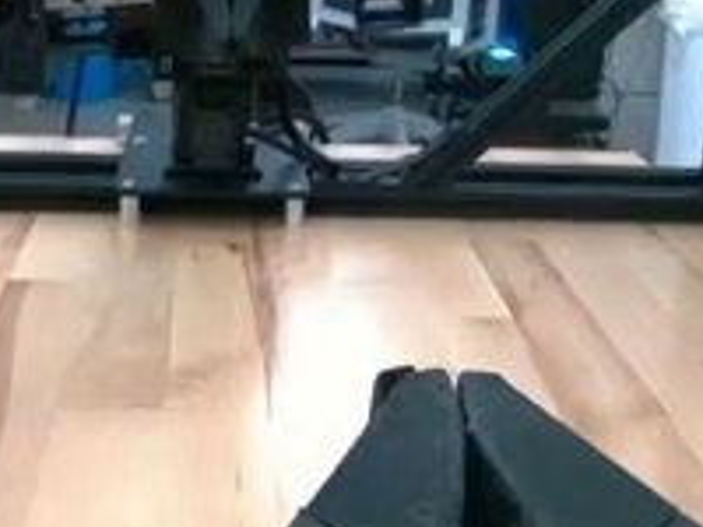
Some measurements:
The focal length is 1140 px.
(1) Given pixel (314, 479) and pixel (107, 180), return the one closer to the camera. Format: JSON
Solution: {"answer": "pixel (314, 479)"}
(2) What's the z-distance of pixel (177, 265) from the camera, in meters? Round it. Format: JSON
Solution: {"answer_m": 0.66}
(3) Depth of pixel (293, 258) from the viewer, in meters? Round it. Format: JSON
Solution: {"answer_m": 0.69}
